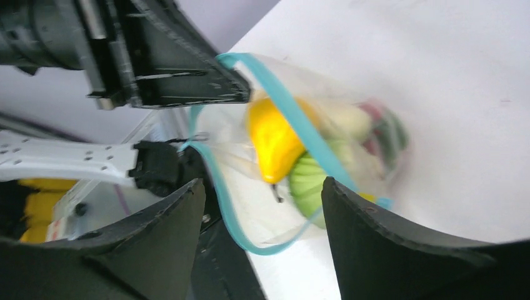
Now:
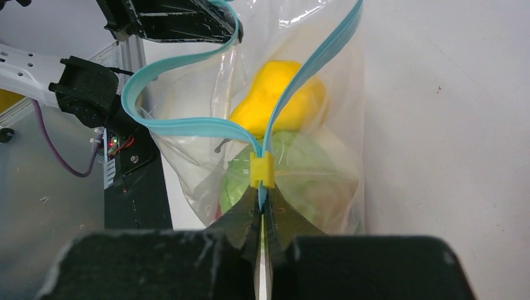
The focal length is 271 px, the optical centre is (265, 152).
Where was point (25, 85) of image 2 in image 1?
[106, 176]
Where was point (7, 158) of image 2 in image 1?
[86, 230]
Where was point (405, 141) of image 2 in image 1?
[482, 164]
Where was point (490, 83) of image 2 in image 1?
out of view
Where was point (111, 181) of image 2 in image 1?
hidden
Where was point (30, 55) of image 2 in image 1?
[109, 148]
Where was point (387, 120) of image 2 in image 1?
[455, 145]
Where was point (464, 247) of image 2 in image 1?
out of view
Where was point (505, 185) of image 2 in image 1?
out of view
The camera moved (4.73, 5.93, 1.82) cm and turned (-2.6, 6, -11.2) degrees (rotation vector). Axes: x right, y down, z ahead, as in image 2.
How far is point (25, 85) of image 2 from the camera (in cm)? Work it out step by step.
Same point in image 1: (106, 176)
Lens distortion: small
Corrected for the turn = (106, 176) rotated by (2.6, -6, 11.2) degrees = (65, 129)
Parallax in y = 129 - 85 = 44 px
Pixels from centre = 129 - 152 = -23 px
Depth = (focal length · move down - pixels from centre · move ahead) / parallax = (271 · 5.93 - (-23) · 1.82) / 44 = (1607.03 - (-41.86)) / 44 = 1648.89 / 44 = 37.5 cm
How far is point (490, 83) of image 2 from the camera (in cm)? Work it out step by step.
Same point in image 1: out of view, so can't triangulate
Depth ≈ 31.5 cm
